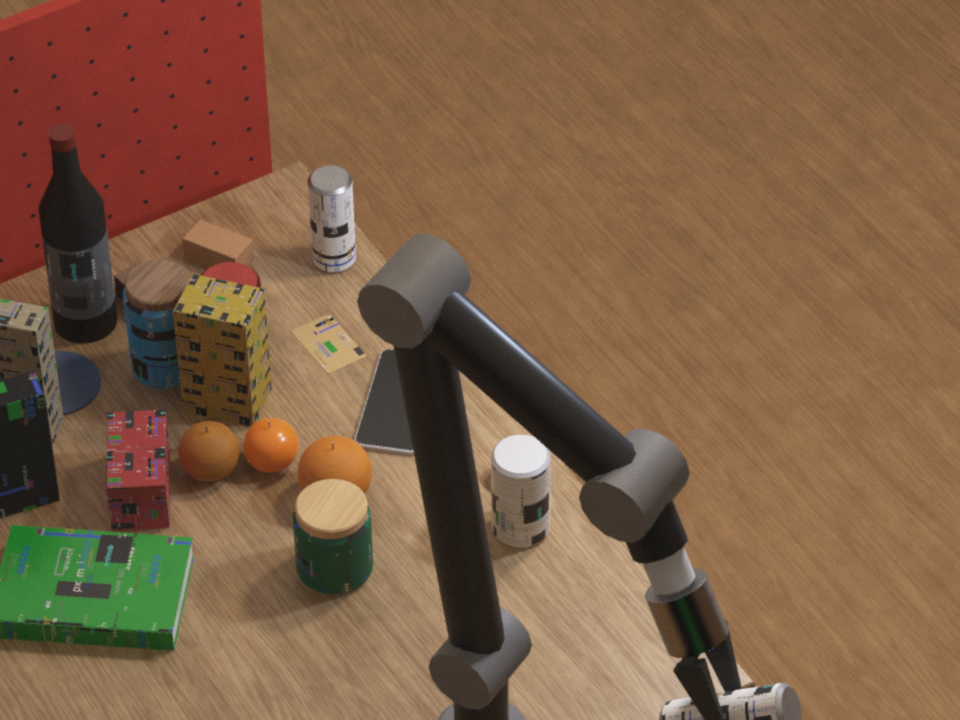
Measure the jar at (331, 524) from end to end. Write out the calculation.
Physical span ≈ 12.7 cm
Opposite edges: (330, 479), (335, 593)
Span in the image = √((335 − 330)² + (593 − 479)²) = 114 px
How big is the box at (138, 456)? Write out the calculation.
Physical span ≈ 13.5 cm
Opposite edges: (138, 411), (138, 528)
Span in the image = 528 − 411 = 117 px
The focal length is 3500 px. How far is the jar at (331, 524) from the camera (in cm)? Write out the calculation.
Distance from the camera = focal length × physical span ÷ span in the image = 3500 × 12.7 ÷ 114 = 389.9 cm
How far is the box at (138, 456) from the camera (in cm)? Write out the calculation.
Distance from the camera = focal length × physical span ÷ span in the image = 3500 × 13.5 ÷ 117 = 403.8 cm
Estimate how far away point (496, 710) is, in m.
3.642
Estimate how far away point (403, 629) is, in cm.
384.5
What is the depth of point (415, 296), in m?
3.248
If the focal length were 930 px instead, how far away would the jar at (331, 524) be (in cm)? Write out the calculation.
Distance from the camera = focal length × physical span ÷ span in the image = 930 × 12.7 ÷ 114 = 103.6 cm
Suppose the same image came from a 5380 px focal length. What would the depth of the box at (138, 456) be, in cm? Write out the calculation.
Distance from the camera = focal length × physical span ÷ span in the image = 5380 × 13.5 ÷ 117 = 620.8 cm
